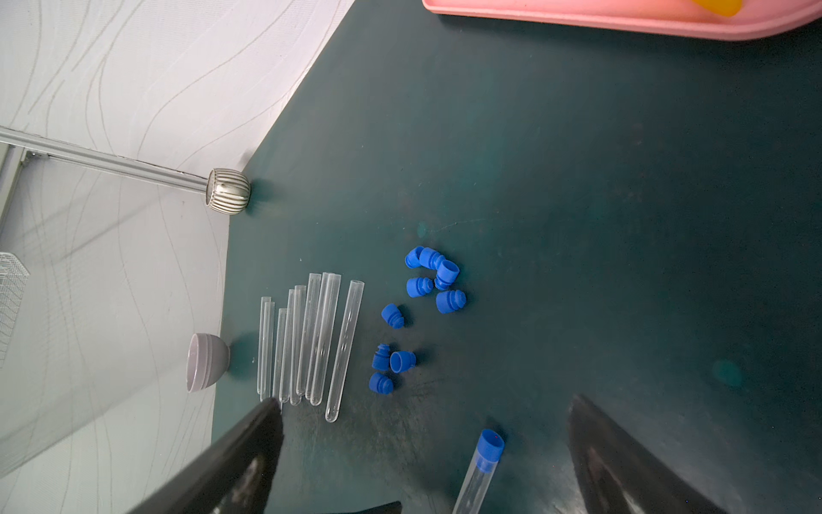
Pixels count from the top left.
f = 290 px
(1) Determine the left-right offset of the blue stopper @ (449, 298) from the fingertips. Use centimeters.
Solution: right: 2.2
(2) What is the depth gap between the gripper fingertips and the blue stopper @ (449, 298), along the approach direction only (centimeters)?
Solution: 12.4
